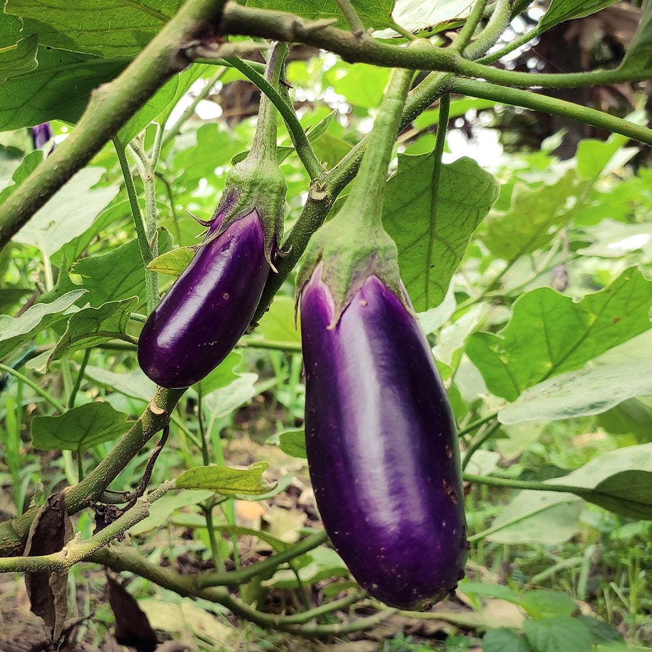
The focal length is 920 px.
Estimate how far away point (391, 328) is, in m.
0.366
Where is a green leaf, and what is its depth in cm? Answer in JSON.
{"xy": [439, 229], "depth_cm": 55.3}
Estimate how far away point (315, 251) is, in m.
0.394
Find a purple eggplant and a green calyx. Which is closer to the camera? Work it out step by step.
Purple eggplant: pixel (381, 444), depth ≈ 34.4 cm
Green calyx: pixel (361, 218), depth ≈ 38.3 cm
Depths: 34.4 < 38.3
Answer: purple eggplant
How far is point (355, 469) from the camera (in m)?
0.346
